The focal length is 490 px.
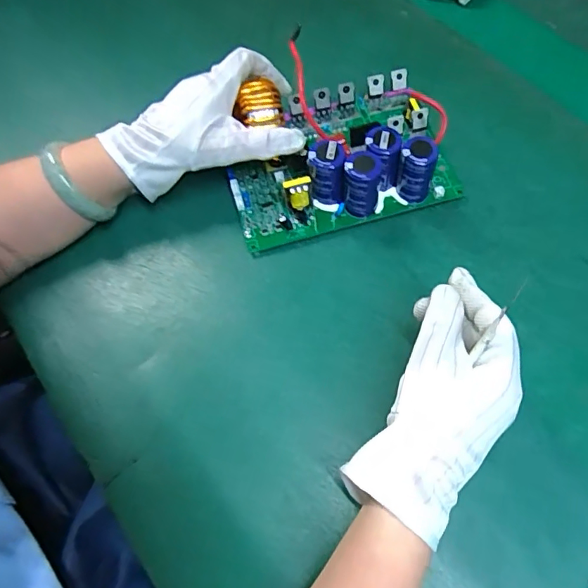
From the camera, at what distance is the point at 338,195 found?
0.412m

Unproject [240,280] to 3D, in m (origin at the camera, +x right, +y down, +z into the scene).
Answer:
(-0.043, -0.011, 0.409)

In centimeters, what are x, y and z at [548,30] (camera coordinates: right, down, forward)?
(27.7, -28.7, 51.3)

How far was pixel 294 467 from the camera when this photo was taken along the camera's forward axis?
1.126 ft

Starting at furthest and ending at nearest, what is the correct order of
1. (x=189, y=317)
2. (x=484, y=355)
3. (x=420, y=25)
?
(x=420, y=25) → (x=189, y=317) → (x=484, y=355)

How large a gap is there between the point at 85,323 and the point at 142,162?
13.3 cm

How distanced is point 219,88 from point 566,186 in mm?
315

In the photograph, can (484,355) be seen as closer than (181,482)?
Yes

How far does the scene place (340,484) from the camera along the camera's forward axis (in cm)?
33.5

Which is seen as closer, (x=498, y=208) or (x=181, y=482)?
(x=181, y=482)

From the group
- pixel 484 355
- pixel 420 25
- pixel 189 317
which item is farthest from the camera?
pixel 420 25

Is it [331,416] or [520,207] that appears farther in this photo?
[520,207]

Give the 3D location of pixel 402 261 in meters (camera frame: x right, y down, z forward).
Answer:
(0.093, -0.027, 0.410)

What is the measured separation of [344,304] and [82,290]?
213 mm

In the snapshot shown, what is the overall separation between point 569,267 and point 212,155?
0.307 m

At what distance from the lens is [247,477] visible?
34.3 cm

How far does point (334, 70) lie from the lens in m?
0.525

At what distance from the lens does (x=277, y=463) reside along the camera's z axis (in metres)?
0.345

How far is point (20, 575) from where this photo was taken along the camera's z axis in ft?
1.027

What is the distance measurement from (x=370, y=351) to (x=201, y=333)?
132mm

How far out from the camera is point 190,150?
393mm

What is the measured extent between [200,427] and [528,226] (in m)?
0.319

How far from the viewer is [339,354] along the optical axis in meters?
0.373
